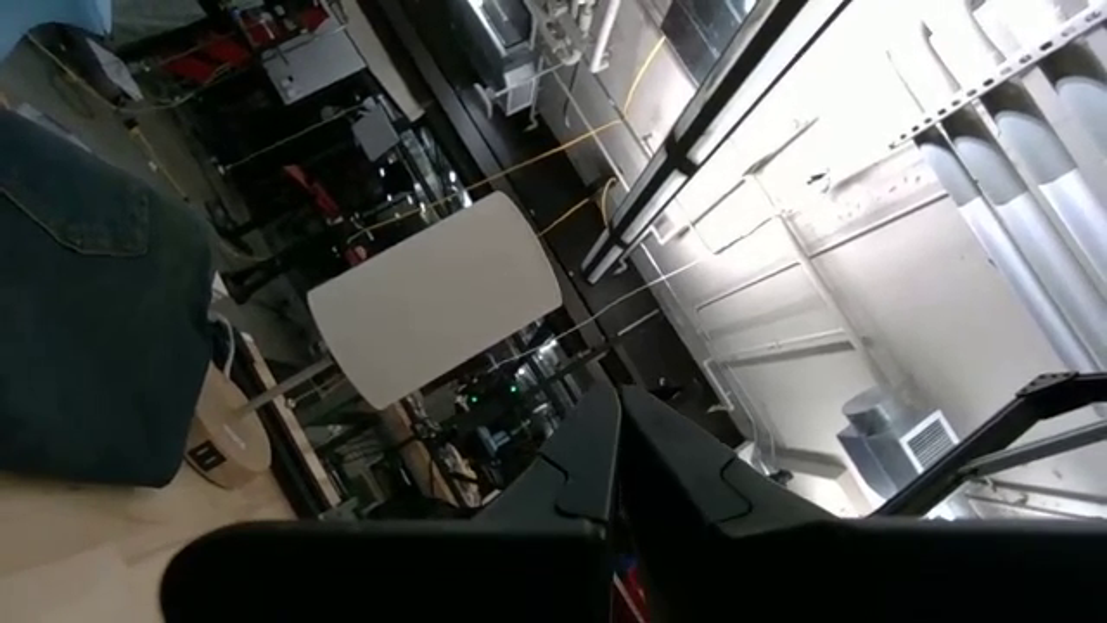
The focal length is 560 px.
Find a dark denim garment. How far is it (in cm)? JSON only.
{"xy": [106, 253], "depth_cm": 39.2}
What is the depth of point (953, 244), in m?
2.368
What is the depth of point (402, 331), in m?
0.627
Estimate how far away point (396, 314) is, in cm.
62.5
